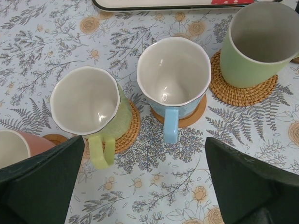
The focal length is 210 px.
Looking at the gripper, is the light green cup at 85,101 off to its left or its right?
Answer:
left
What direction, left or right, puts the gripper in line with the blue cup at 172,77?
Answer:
right
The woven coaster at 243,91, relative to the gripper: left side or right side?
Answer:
right
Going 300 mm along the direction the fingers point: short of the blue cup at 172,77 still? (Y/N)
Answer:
N
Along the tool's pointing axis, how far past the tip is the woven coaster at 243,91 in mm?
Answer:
155
